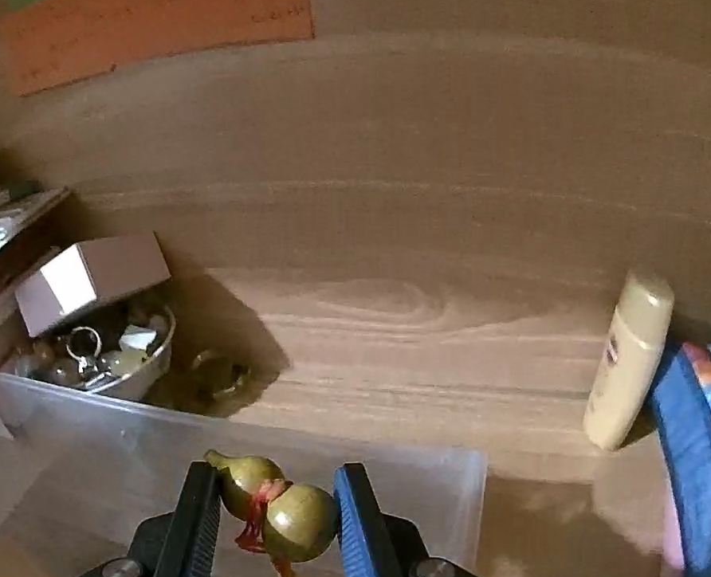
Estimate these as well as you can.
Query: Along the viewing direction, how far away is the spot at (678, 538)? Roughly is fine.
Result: Looks like 17 centimeters.
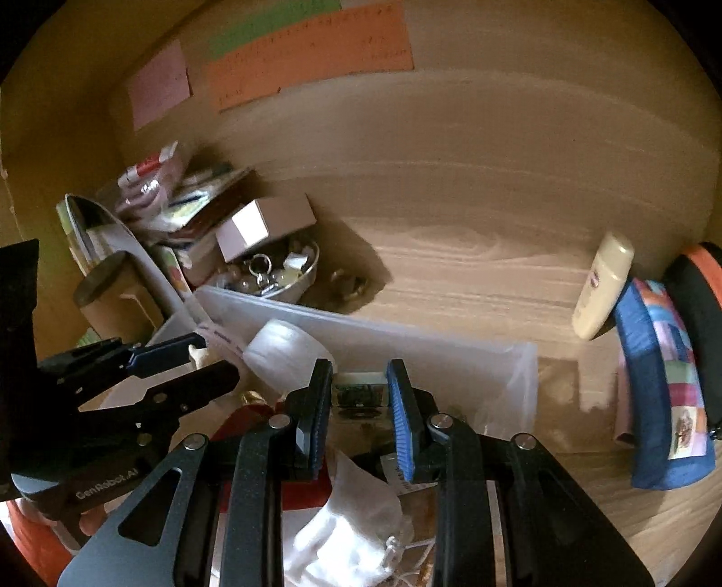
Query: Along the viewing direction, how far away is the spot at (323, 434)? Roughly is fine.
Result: Looks like 8 centimeters.
